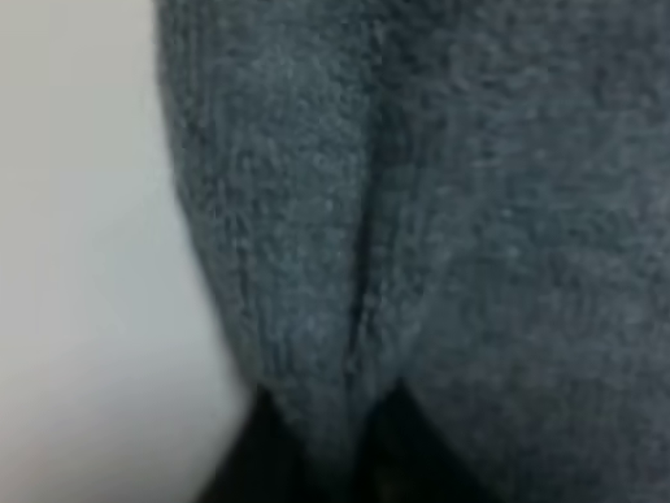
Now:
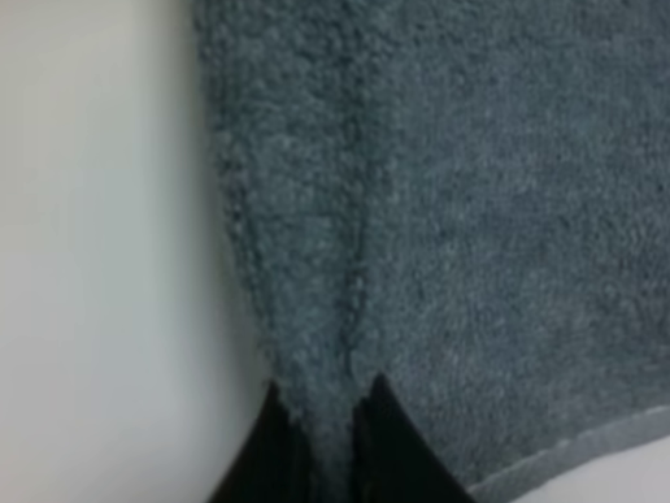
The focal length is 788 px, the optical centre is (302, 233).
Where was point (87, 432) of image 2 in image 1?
out of view
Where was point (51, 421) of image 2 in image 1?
out of view
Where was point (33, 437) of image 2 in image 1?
out of view
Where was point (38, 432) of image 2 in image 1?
out of view
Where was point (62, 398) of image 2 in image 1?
out of view
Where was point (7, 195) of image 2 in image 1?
out of view
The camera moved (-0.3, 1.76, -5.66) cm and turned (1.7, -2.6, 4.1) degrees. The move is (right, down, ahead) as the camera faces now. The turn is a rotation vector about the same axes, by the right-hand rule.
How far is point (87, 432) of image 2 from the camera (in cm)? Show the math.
Same point in image 1: out of view, so can't triangulate
Depth ≈ 17.9 cm
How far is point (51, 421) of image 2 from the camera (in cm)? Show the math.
Same point in image 1: out of view, so can't triangulate
Depth ≈ 17.8 cm
